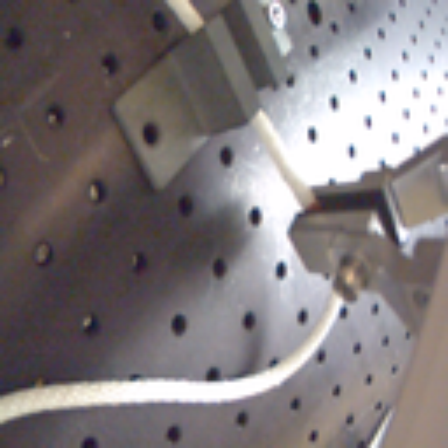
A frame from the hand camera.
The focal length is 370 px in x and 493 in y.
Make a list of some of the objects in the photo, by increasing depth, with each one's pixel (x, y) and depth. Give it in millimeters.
- white rope: [36, 400]; 103 mm
- gray metal bracket: [208, 85]; 126 mm
- white rope: [264, 127]; 139 mm

